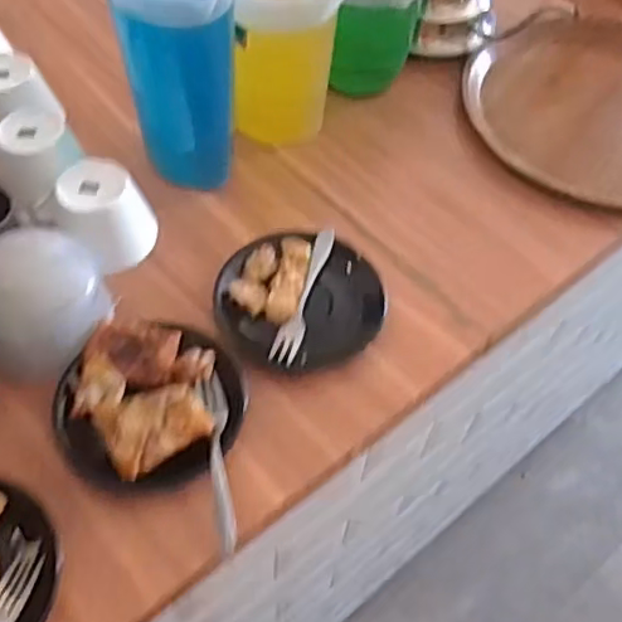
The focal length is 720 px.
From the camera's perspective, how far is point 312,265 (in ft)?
2.048

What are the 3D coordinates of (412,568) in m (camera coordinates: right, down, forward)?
(0.194, 0.494, 1.399)

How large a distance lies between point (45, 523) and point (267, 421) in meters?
0.171

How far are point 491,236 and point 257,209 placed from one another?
0.220 meters

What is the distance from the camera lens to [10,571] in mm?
469

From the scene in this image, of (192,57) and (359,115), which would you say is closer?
(192,57)

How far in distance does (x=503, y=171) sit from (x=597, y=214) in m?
0.099

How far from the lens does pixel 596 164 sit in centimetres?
73.9

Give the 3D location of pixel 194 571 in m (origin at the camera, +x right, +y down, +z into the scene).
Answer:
(-0.080, 0.179, 0.495)

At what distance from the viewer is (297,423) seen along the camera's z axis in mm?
549

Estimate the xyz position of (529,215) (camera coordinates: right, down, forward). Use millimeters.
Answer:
(207, -90, 697)

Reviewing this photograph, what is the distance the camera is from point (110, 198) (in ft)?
1.998

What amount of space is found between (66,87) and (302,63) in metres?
0.293

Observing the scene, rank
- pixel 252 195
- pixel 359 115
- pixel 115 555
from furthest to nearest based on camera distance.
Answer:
pixel 359 115, pixel 252 195, pixel 115 555

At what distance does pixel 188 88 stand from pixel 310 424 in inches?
11.62

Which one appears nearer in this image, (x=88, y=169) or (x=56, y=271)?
(x=56, y=271)

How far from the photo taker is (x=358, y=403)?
566 mm

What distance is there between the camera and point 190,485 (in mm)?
524

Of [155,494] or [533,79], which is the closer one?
[155,494]

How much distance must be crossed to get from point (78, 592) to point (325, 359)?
0.810ft

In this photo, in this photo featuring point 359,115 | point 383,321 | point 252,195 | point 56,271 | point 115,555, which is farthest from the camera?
point 359,115

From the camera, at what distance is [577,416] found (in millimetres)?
1648

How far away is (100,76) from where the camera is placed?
0.792 meters
